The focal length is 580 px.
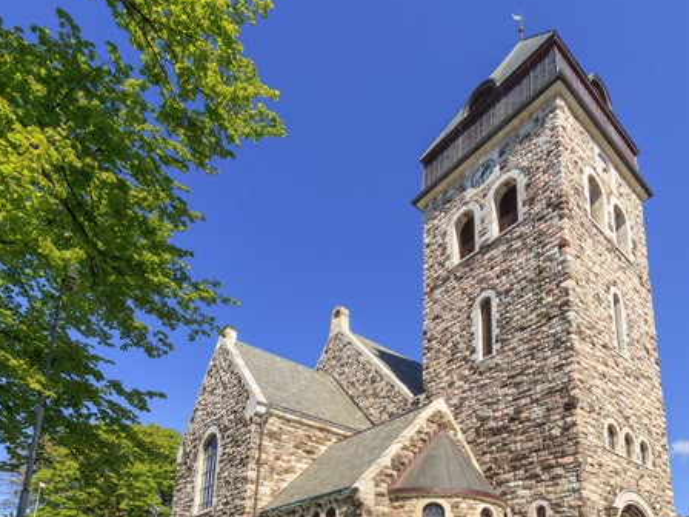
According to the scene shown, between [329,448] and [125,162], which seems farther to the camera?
[329,448]

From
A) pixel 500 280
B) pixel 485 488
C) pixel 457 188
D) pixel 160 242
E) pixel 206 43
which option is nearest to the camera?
pixel 206 43

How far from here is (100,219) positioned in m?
12.5

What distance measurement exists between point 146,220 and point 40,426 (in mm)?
6387

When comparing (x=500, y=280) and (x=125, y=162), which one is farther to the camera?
(x=500, y=280)

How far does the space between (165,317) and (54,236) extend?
12.3 feet

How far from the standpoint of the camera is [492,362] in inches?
825

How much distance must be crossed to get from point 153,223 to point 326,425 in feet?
43.9

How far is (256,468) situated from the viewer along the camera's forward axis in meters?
21.5

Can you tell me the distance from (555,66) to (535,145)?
3.13m

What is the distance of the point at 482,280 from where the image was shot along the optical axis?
23.1 m

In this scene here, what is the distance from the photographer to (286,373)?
27.5m

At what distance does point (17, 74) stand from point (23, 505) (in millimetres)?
10763

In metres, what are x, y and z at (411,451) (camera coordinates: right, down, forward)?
(2.18, 6.19, 18.30)

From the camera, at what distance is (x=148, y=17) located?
9.92 m

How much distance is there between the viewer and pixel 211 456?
84.0 ft

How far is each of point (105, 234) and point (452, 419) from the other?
43.7ft

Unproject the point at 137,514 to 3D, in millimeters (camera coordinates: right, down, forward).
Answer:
(-14028, 17630, 40864)

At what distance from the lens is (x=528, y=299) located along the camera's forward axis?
20601 mm

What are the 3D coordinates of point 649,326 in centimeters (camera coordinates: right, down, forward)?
(1291, 288, 2339)

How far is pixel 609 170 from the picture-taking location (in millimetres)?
24869

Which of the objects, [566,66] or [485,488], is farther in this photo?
[566,66]

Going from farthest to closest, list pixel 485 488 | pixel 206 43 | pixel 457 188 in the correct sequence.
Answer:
pixel 457 188
pixel 485 488
pixel 206 43
